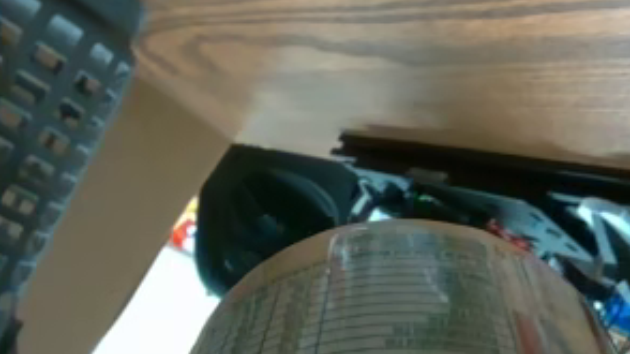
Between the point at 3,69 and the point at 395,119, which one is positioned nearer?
the point at 395,119

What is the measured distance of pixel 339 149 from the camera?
1.886 feet

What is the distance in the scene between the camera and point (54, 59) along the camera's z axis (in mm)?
502

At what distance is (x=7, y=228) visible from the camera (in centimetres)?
49.3

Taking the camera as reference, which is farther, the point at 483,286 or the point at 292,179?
the point at 292,179

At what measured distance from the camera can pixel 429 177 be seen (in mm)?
440

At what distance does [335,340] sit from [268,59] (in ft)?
1.390

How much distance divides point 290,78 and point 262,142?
0.334 meters

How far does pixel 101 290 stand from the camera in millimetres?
923

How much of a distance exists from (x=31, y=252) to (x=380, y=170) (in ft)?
0.817

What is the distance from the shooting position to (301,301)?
0.090 metres

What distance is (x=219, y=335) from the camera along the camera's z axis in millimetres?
95

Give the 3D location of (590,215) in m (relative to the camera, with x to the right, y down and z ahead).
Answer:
(0.136, 0.019, 0.328)

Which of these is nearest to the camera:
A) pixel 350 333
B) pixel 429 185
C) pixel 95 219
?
pixel 350 333

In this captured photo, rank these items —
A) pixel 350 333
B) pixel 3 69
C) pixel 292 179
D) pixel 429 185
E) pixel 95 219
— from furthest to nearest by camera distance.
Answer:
pixel 292 179, pixel 95 219, pixel 3 69, pixel 429 185, pixel 350 333

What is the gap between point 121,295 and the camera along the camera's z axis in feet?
3.064

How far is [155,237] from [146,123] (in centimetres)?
14.8

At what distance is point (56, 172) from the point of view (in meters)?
0.509

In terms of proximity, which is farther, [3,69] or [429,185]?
[3,69]

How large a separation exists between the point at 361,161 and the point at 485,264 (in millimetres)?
436

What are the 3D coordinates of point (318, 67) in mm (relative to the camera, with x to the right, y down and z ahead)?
(4, -68, 447)

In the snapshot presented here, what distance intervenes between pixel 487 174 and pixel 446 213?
2.36 inches

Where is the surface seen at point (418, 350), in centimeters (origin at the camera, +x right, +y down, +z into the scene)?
(1.2, 1.9, 7.6)
